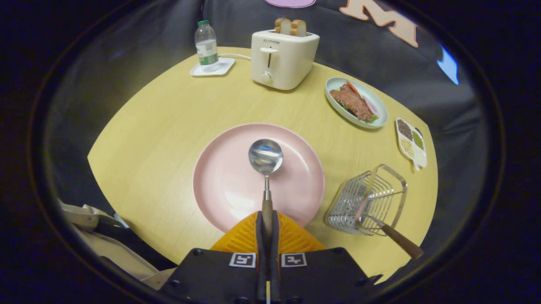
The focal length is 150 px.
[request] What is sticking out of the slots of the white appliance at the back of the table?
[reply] Slices of bread are sticking out of the slots on top of the appliance.
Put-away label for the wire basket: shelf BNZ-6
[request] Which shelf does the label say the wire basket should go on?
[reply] Shelf BNZ-6.
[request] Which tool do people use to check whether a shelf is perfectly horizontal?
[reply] A spirit level.
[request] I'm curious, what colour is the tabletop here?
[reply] The tabletop is pale yellow.
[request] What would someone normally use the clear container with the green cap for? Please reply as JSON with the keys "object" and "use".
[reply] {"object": "bottle", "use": "holding water or another drink"}
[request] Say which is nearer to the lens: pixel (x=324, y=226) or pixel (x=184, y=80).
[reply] pixel (x=324, y=226)
